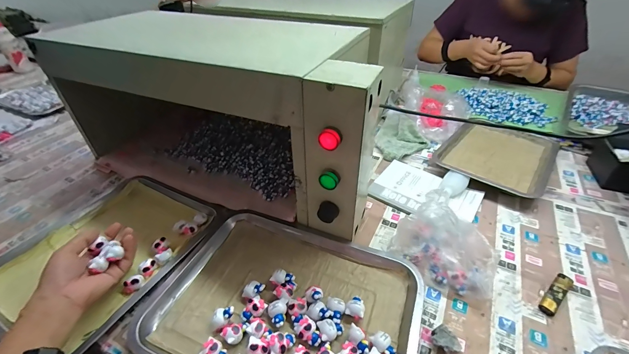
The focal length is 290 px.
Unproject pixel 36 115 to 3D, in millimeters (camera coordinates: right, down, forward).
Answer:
(-914, -203, 962)

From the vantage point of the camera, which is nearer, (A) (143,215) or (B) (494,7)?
(A) (143,215)

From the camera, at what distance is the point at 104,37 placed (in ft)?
2.46

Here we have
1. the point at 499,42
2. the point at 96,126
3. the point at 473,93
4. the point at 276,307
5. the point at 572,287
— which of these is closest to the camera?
the point at 276,307

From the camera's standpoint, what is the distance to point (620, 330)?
38.5 cm

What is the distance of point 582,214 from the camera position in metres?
0.54

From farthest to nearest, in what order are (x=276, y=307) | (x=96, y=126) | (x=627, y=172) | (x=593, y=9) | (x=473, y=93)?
(x=593, y=9) → (x=473, y=93) → (x=96, y=126) → (x=627, y=172) → (x=276, y=307)

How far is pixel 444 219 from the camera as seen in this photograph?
420 millimetres

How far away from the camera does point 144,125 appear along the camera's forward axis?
0.76 m

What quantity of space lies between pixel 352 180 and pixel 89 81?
2.459ft

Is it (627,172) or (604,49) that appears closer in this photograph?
(627,172)

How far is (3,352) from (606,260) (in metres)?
0.81

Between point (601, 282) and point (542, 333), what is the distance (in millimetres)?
148

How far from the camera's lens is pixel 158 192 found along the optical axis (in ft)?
2.01

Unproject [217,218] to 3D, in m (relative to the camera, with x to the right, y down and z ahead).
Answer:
(-0.175, 0.074, 0.525)

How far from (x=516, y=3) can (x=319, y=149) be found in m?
0.90

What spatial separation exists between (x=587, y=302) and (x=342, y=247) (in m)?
0.36

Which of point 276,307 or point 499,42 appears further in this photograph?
point 499,42

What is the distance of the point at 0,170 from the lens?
701 millimetres

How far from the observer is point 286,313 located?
391mm

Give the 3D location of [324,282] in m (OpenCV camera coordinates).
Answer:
(0.015, 0.159, 0.439)

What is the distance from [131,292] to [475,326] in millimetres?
489

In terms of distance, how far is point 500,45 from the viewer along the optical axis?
3.161 ft
